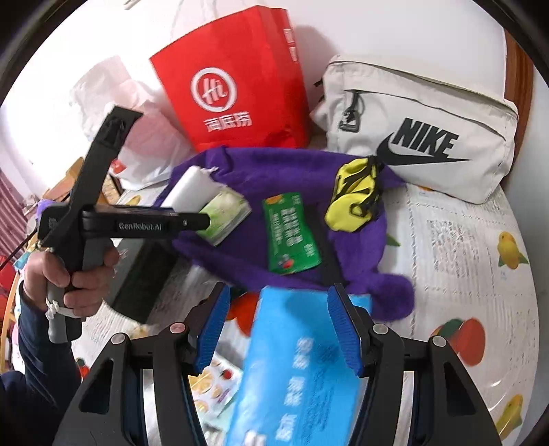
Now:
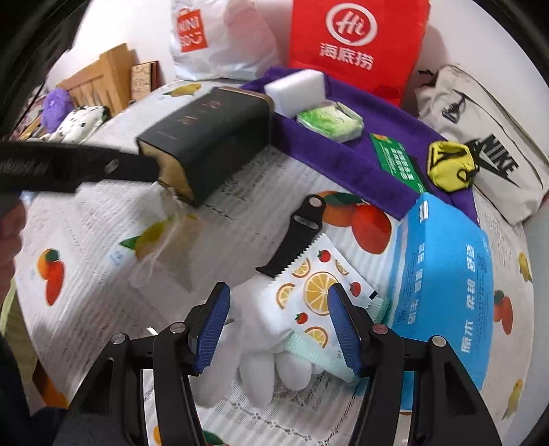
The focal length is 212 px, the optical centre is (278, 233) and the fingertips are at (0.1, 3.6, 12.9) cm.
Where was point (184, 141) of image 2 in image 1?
[113, 295]
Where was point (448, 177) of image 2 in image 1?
[344, 218]
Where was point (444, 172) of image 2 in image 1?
[338, 214]
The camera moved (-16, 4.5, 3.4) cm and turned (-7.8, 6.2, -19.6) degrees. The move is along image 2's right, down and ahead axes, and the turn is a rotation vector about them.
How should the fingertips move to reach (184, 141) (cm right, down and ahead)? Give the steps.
Match in image 1: (113, 295)
Lens distortion: too large to triangulate
Depth: about 13.7 cm
Right of the camera: about -7.1 cm
Down from the camera: about -6.9 cm
From the fingertips = (right, down, depth) - fingertips = (-7.1, -6.9, 13.7) - (0.1, 3.6, 12.9) = (-7.2, -10.5, 0.8) cm
Would closing now pinch that exact spot? no
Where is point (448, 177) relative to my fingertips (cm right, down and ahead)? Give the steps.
Match in image 1: (344, 218)
Lens distortion: too large to triangulate
Depth: about 19.6 cm
Right of the camera: about 21.4 cm
Down from the camera: about -7.1 cm
From the fingertips = (right, down, depth) - fingertips = (21.4, -7.1, 19.6) - (0.1, 3.6, 12.9) = (21.3, -10.7, 6.7) cm
Would closing now pinch that exact spot? no
